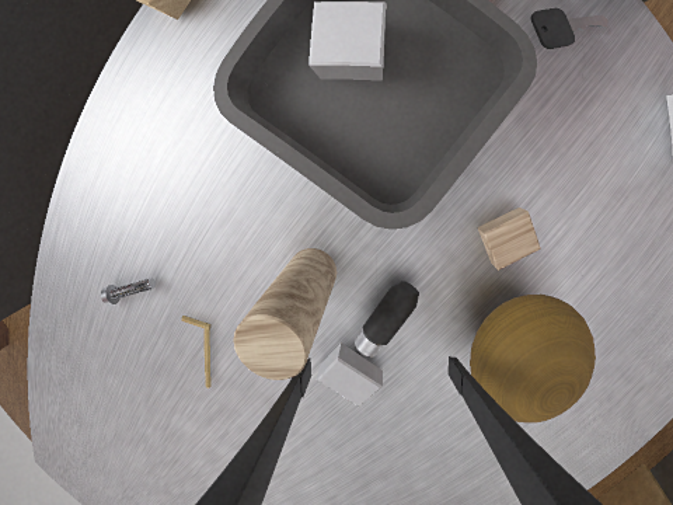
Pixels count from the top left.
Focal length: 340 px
Query: Say the depth of the ball at (533, 357). I need it in cm. Return JSON.
Result: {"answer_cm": 13.1}
Query: How far into the scene is the cylinder at (286, 317), counting from the camera, in cm? Return JSON.
Result: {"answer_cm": 11.8}
Query: Seen from the camera, which is farther off, the hex key at (206, 341) or the tray at (384, 115)? Return JSON.
Result: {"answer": "hex key"}
Query: Depth check: which is nearer the camera, the cube at (348, 39) or the block at (351, 375)? Return JSON.
Result: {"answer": "cube"}
Query: How far into the scene is the plug at (387, 319), counting from the camera, in cm? Return JSON.
Result: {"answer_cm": 18.3}
Query: In this picture, how far from the camera is point (628, 312), in cm? Return JSON.
Result: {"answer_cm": 17.9}
Query: Please tell me the depth of point (620, 378) as seen from the camera. I need it in cm. Return JSON.
Result: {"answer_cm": 19.5}
Query: Check the photo: how much farther is point (177, 136) than point (391, 212), in cm? Return JSON.
Result: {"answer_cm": 3.1}
